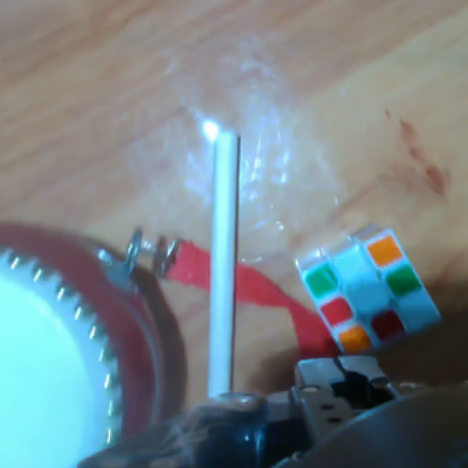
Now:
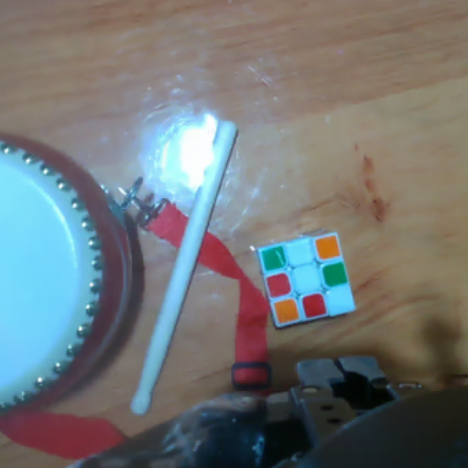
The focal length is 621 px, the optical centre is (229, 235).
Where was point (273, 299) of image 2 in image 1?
[334, 329]
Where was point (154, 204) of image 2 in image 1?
[168, 248]
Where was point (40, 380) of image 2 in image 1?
out of view
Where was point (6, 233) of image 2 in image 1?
out of view
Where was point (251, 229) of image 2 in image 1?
[287, 246]
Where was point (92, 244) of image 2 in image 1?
[94, 334]
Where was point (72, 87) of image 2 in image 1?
[40, 141]
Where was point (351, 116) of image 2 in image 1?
[371, 78]
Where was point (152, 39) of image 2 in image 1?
[112, 59]
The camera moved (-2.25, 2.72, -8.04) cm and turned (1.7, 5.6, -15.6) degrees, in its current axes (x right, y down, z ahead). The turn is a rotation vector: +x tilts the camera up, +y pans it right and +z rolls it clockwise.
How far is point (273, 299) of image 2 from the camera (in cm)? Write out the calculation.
Same point in image 1: (334, 329)
Lens distortion: small
Without the rotation = (334, 329) rotated by (-1.7, -5.6, 15.6) degrees = (242, 363)
Shift in y = 363 - 299 = 64 px
Pixels from centre = 363 - 235 = 128 px
Depth = (focal length · move down - pixels from centre · move ahead) / shift = (621 · 2.72 - 128 · (-8.04)) / 64 = (1689.12 - (-1029.12)) / 64 = 2718.24 / 64 = 42.5 cm
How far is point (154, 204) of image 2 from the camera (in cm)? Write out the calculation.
Same point in image 1: (168, 248)
Lens distortion: small
Without the rotation = (168, 248) rotated by (-1.7, -5.6, 15.6) degrees = (103, 241)
Shift in x = 103 - 154 = -51 px
Pixels from centre = 103 - 229 = -126 px
Depth = (focal length · move right - pixels from centre · move ahead) / shift = (621 · (-2.25) - (-126) · (-8.04)) / (-51) = (-1397.25 - 1013.04) / (-51) = -2410.29 / (-51) = 47.3 cm
